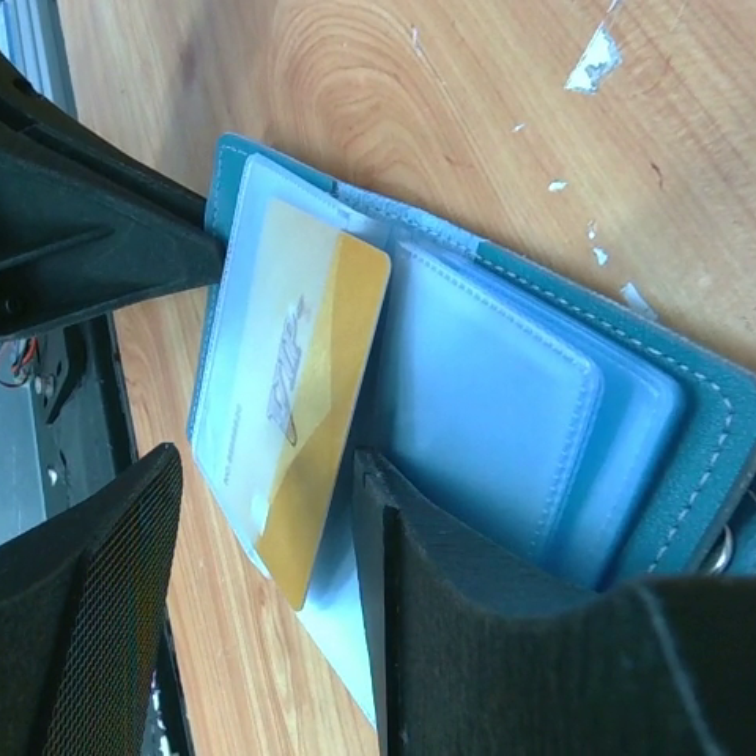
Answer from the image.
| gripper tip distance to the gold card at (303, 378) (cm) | 2 |
